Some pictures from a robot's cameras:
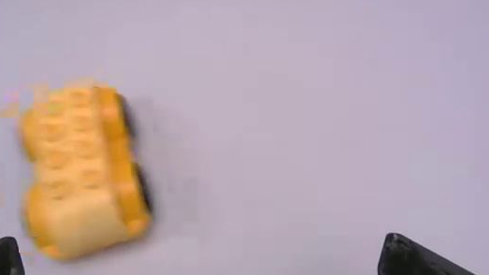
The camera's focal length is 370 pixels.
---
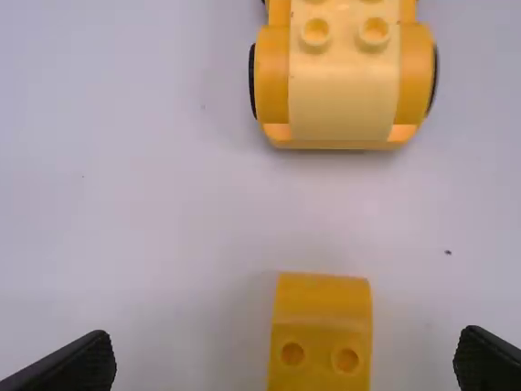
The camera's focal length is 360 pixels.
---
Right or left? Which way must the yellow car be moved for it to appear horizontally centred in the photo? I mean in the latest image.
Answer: left
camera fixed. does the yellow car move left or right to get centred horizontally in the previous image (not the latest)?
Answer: right
